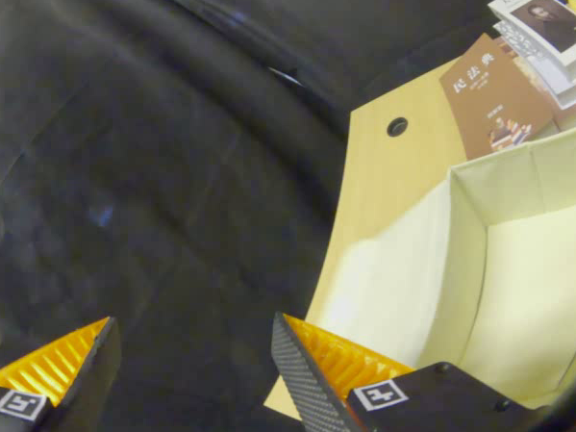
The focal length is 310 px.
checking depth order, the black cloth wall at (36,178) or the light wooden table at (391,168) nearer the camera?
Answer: the black cloth wall
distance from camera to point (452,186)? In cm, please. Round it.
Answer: ~31 centimetres
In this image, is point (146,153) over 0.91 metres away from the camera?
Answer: no
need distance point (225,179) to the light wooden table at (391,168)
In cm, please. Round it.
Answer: ~39 centimetres
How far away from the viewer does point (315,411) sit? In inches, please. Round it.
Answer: ~3 inches
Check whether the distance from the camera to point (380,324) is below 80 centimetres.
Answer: yes
